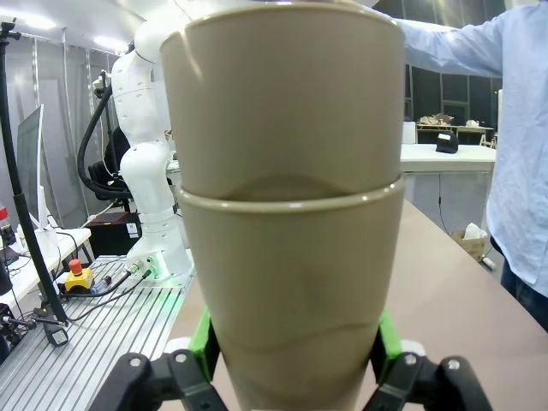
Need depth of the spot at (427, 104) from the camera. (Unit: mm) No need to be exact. 5535 millimeters.
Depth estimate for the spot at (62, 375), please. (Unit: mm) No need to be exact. The depth is 490 millimeters.
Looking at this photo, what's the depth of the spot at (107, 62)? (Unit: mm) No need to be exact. Its depth is about 4118 millimeters.
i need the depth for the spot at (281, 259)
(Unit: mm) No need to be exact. Looks like 71 millimeters.
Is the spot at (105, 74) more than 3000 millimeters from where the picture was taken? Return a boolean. false
